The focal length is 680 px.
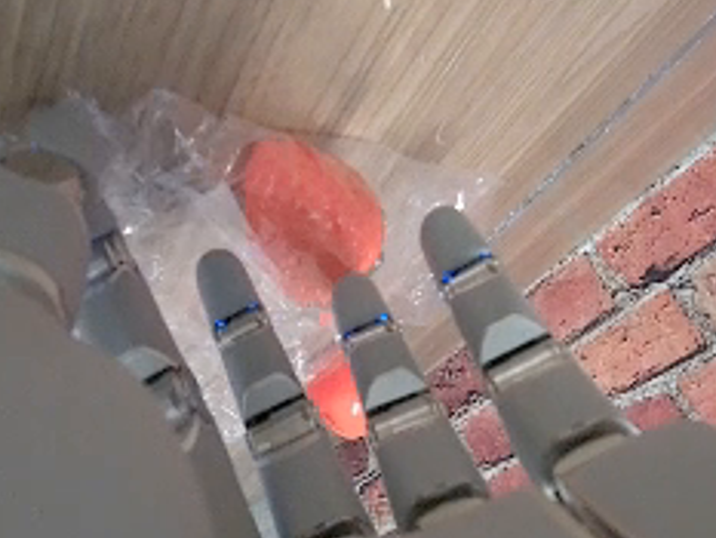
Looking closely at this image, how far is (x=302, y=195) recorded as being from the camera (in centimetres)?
17.2

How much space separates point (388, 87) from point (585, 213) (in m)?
0.406

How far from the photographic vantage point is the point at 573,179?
1.517ft

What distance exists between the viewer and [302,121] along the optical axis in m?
0.202

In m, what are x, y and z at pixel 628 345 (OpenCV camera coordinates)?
(0.251, 0.072, 0.691)

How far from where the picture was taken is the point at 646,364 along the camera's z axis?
684 millimetres

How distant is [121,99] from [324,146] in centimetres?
8.1

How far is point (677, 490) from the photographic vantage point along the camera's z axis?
0.242 feet

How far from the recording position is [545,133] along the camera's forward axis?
1.138 feet

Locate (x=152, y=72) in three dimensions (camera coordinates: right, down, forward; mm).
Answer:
(-44, -37, 147)

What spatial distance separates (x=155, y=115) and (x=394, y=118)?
10.5 cm

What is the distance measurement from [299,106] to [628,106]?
0.848ft

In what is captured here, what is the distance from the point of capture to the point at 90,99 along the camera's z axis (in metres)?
0.139

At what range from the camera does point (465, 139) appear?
0.291 meters

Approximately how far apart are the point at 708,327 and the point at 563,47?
45.1cm

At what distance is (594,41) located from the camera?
29.0 cm

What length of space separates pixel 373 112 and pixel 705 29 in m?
0.214

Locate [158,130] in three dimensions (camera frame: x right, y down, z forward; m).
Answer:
(-0.044, -0.027, 0.151)
